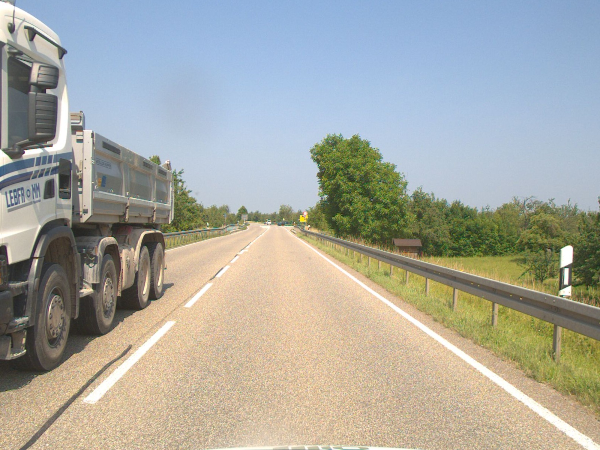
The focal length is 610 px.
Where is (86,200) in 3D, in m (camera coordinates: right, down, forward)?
(-2.53, -0.28, 7.13)

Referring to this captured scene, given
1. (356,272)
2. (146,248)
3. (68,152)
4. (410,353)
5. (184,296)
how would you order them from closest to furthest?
(68,152) → (410,353) → (146,248) → (184,296) → (356,272)

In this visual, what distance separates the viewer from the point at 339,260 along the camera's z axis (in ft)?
79.2

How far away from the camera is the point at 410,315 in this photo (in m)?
10.2

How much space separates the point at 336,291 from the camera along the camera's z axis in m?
13.5

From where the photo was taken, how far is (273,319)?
9482 millimetres

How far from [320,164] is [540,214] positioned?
35950 millimetres

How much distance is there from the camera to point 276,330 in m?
8.65

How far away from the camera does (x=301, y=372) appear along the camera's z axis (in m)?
6.25

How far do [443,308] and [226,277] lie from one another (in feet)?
23.9

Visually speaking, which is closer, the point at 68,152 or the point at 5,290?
the point at 5,290

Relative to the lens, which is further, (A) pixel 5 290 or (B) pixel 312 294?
(B) pixel 312 294

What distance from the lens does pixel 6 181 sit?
19.2 feet

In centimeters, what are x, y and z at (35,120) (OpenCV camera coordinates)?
(-307, -115, 697)

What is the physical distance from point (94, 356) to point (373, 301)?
21.0 feet

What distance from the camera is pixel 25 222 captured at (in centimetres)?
591

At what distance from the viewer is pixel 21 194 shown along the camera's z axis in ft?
20.5

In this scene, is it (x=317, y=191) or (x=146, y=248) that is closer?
(x=146, y=248)

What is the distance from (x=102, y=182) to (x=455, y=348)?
5038 millimetres

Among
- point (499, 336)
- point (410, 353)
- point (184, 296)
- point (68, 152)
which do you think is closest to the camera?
point (68, 152)

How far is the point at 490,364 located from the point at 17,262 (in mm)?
5094

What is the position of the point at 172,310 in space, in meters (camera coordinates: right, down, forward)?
(-2.17, 1.38, 10.22)

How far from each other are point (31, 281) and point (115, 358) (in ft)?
4.23
